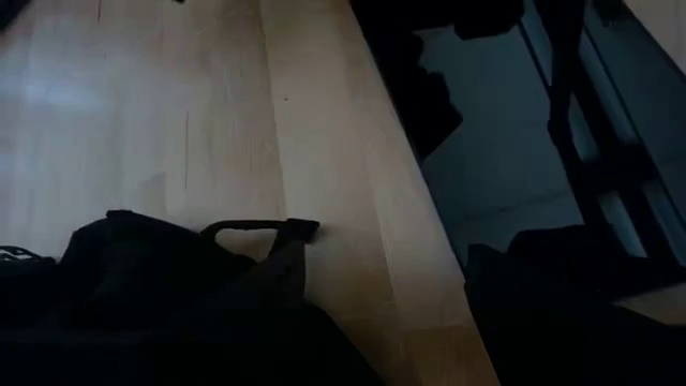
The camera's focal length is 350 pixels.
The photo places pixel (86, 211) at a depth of 0.251 meters.
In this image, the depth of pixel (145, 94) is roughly 0.241 meters.
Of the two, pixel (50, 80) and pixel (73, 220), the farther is pixel (50, 80).
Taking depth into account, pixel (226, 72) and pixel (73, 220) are 0.172 meters apart.
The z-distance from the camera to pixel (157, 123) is 0.226 meters.
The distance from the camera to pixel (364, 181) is 0.144 meters.
